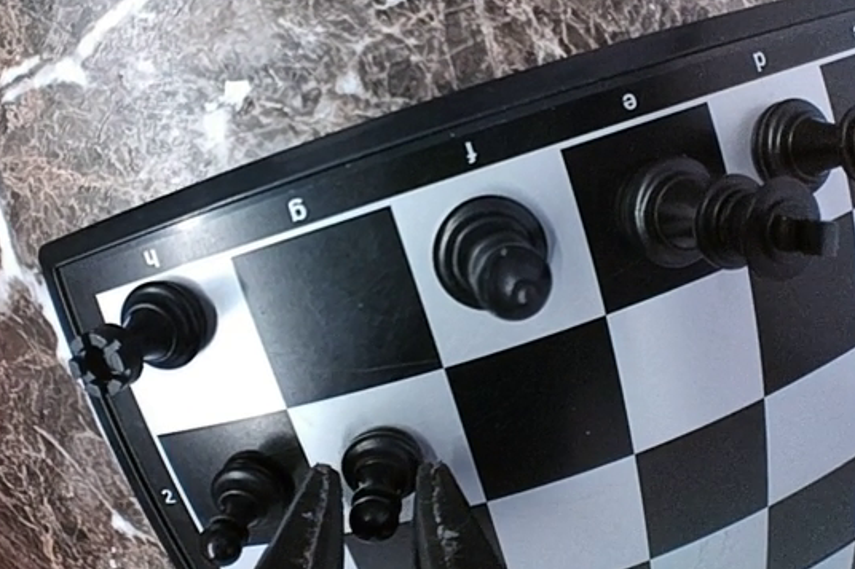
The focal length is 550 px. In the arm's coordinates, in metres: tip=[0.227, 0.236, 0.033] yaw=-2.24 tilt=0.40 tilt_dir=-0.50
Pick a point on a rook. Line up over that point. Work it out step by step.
Rook: pixel (160, 325)
Where the gripper would land: (386, 434)
Gap right in the picture ≈ -0.039 m
Gap up in the picture ≈ 0.030 m
Picture right, in the arm's axes = (cos(yaw), sin(yaw)) = (cos(-2.24), sin(-2.24)) = (-0.620, -0.784)
Picture up, in the arm's axes = (-sin(yaw), cos(yaw)) = (0.784, -0.620)
Move = gap right × picture right + gap up × picture up = -0.039 × (-0.620, -0.784) + 0.030 × (0.784, -0.620) = (0.048, 0.012) m
Goal = tip + move = (0.227, 0.236) + (0.048, 0.012) = (0.275, 0.248) m
Length of the move = √(0.048² + 0.012²) = 0.049 m
Lined up already (within 0.02 m)? 0.049 ≥ 0.02, so no
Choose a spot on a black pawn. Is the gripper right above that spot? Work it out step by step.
Black pawn: pixel (377, 472)
Where the gripper would land: (386, 434)
Gap right in the picture ≈ 0.000 m
Gap up in the picture ≈ 0.008 m, ignoring height (the point only appears below the landing spot because of the viewpoint)
Picture right, in the arm's axes = (cos(yaw), sin(yaw)) = (cos(-2.24), sin(-2.24)) = (-0.620, -0.784)
Picture up, in the arm's axes = (-sin(yaw), cos(yaw)) = (0.784, -0.620)
Move = gap right × picture right + gap up × picture up = 0.000 × (-0.620, -0.784) + 0.008 × (0.784, -0.620) = (0.006, -0.005) m
Goal = tip + move = (0.227, 0.236) + (0.006, -0.005) = (0.233, 0.231) m
Length of the move = √(0.006² + (-0.005)²) = 0.008 m
Lined up (within 0.02 m)? 0.008 < 0.02, so yes
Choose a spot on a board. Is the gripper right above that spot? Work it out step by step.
Board: pixel (345, 306)
Where the gripper would land: (386, 434)
Gap right in the picture ≈ -0.006 m
Gap up in the picture ≈ 0.033 m
Picture right, in the arm's axes = (cos(yaw), sin(yaw)) = (cos(-2.24), sin(-2.24)) = (-0.620, -0.784)
Picture up, in the arm's axes = (-sin(yaw), cos(yaw)) = (0.784, -0.620)
Move = gap right × picture right + gap up × picture up = -0.006 × (-0.620, -0.784) + 0.033 × (0.784, -0.620) = (0.030, -0.016) m
Goal = tip + move = (0.227, 0.236) + (0.030, -0.016) = (0.257, 0.220) m
Length of the move = √(0.030² + (-0.016)²) = 0.034 m
Lined up (within 0.02 m)? 0.034 ≥ 0.02, so no
